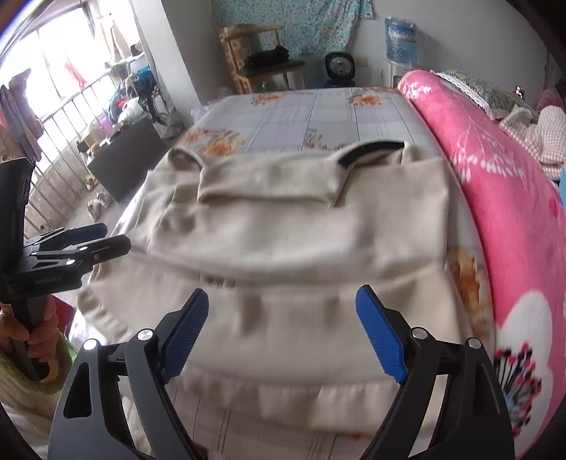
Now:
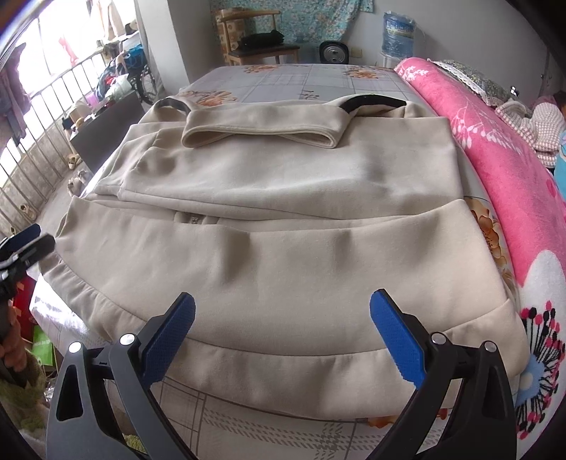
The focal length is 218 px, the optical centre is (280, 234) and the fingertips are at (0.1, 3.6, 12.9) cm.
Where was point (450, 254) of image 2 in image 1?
[421, 316]
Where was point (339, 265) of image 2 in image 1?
[329, 323]
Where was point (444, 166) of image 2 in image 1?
[433, 220]
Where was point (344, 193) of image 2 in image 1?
[334, 266]
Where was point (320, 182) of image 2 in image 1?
[316, 253]
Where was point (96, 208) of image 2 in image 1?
[129, 262]
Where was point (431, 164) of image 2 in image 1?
[421, 218]
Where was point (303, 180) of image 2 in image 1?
[303, 248]
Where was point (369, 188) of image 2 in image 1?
[357, 258]
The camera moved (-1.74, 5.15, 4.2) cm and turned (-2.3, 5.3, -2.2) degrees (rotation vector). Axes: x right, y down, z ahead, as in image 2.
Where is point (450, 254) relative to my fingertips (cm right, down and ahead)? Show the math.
Same point in image 1: (421, 316)
Lens distortion: too large to triangulate
Estimated depth ≈ 12.2 cm
Right of the camera ≈ 12.3 cm
Down from the camera ≈ 1.5 cm
Offset = (right, down, depth) - fingertips = (12.3, 1.5, 12.2) - (0.1, 3.6, 12.9) = (12.2, -2.1, -0.7) cm
If I closed now, would that point be between the fingertips? no
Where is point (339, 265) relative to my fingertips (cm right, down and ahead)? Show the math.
Same point in image 1: (329, 323)
Lens distortion: too large to triangulate
Estimated depth ≈ 14.1 cm
Right of the camera = (x - centre x) · depth / focal length = (339 - 280) · 14.1 / 218 = 3.8 cm
Down from the camera = (y - centre y) · depth / focal length = (265 - 234) · 14.1 / 218 = 2.0 cm
Offset = (right, down, depth) - fingertips = (3.8, 2.0, 14.1) - (0.1, 3.6, 12.9) = (3.7, -1.6, 1.2) cm
If I closed now, would that point be between the fingertips? no
